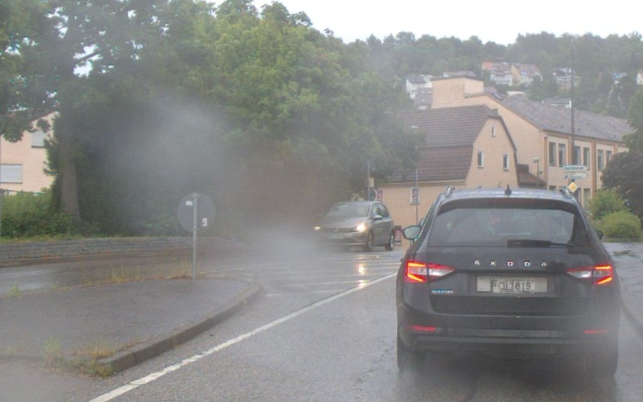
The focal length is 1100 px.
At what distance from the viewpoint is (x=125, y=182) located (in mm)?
29722

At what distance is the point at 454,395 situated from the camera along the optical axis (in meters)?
7.74

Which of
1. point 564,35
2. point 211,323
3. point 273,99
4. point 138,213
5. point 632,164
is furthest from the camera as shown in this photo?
point 632,164

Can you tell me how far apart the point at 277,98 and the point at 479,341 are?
2700cm

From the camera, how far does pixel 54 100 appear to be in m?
28.2

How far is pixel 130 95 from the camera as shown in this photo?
103 feet

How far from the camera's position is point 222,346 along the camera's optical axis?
10.2 meters

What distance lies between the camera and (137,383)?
832 centimetres

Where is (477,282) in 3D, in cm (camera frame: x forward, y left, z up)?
(767, -109, -54)

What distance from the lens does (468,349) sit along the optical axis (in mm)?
7728

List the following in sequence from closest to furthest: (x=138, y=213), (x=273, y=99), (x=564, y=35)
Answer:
1. (x=138, y=213)
2. (x=273, y=99)
3. (x=564, y=35)

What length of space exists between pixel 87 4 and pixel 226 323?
1857 cm

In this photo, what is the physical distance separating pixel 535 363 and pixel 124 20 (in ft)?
73.6

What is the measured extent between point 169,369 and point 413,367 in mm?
2124

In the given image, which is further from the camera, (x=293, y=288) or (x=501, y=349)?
(x=293, y=288)

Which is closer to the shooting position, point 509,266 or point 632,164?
point 509,266

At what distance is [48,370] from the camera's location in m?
8.76

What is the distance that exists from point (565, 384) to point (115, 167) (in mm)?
23205

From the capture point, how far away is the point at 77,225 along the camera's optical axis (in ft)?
96.1

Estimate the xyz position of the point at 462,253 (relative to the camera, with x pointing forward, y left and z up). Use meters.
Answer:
(7.74, -0.99, -0.35)

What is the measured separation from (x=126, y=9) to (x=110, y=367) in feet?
68.1

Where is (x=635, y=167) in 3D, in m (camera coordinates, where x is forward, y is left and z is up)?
(73.04, -21.13, 2.11)

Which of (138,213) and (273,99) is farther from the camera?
(273,99)
